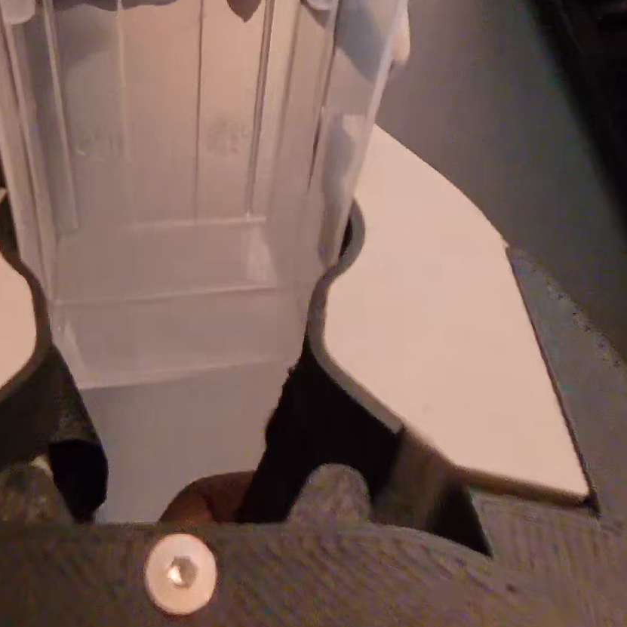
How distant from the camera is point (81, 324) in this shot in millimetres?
112

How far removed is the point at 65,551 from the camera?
0.179 ft

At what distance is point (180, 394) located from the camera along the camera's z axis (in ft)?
0.738

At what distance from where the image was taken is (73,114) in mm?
84

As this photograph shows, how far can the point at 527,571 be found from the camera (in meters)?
0.067

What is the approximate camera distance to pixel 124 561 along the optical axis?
0.055 meters

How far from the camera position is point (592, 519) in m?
0.072

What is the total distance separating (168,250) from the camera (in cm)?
10.8
